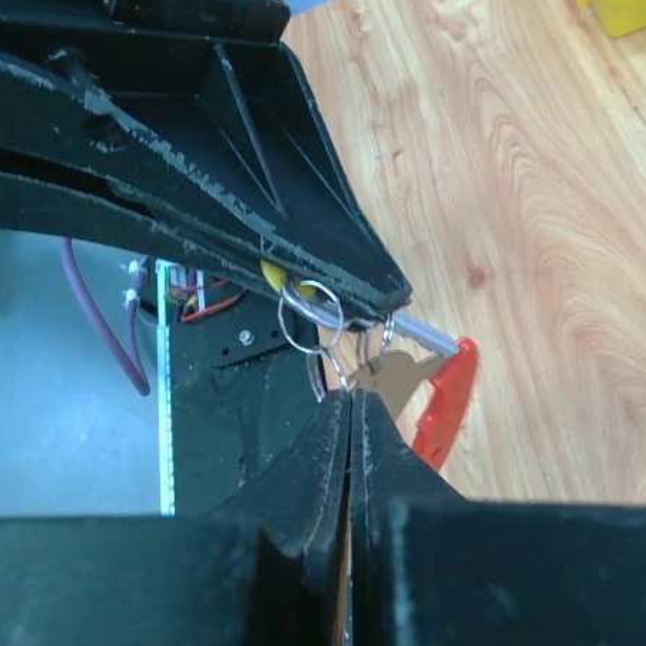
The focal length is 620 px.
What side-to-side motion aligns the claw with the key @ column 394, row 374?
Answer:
right: 1.8 cm
